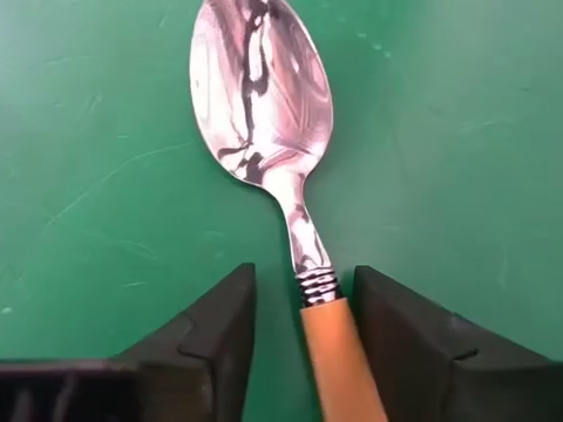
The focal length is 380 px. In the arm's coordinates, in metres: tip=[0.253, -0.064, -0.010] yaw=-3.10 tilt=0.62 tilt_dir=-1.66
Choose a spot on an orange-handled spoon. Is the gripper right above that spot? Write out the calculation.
Orange-handled spoon: pixel (266, 111)
Where the gripper would land: (305, 280)
Error right in the picture ≈ -0.013 m
Error up in the picture ≈ 0.044 m
Picture right, in the arm's axes = (cos(yaw), sin(yaw)) = (cos(-3.10), sin(-3.10)) = (-0.999, -0.042)
Picture up, in the arm's axes = (-sin(yaw), cos(yaw)) = (0.042, -0.999)
Move = error right × picture right + error up × picture up = -0.013 × (-0.999, -0.042) + 0.044 × (0.042, -0.999) = (0.015, -0.043) m
New position = tip + move = (0.253, -0.064) + (0.015, -0.043) = (0.268, -0.107) m
Distance to move = √(0.015² + (-0.043)²) = 0.046 m
Lined up (within 0.02 m)? 0.046 ≥ 0.02, so no
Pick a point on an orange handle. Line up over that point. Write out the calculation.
Orange handle: pixel (338, 369)
Where the gripper would land: (305, 280)
Error right in the picture ≈ 0.004 m
Error up in the picture ≈ -0.022 m
Picture right, in the arm's axes = (cos(yaw), sin(yaw)) = (cos(-3.10), sin(-3.10)) = (-0.999, -0.042)
Picture up, in the arm's axes = (-sin(yaw), cos(yaw)) = (0.042, -0.999)
Move = error right × picture right + error up × picture up = 0.004 × (-0.999, -0.042) + (-0.022) × (0.042, -0.999) = (-0.005, 0.022) m
New position = tip + move = (0.253, -0.064) + (-0.005, 0.022) = (0.248, -0.042) m
Distance to move = √((-0.005)² + 0.022²) = 0.023 m
Lined up before moving (within 0.02 m)? 0.023 ≥ 0.02, so no
